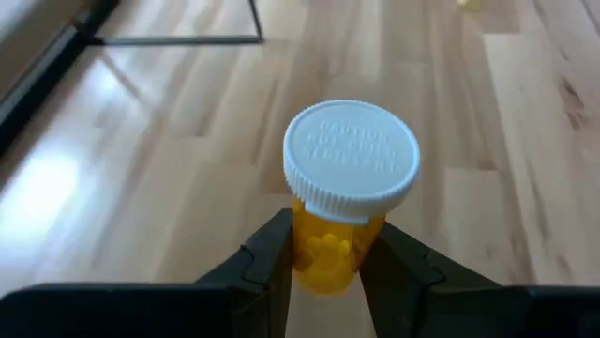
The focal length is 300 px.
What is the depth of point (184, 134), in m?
0.252
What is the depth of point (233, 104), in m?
0.262
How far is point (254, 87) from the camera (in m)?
0.269
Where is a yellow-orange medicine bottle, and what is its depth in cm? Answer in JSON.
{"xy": [351, 145], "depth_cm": 6.5}
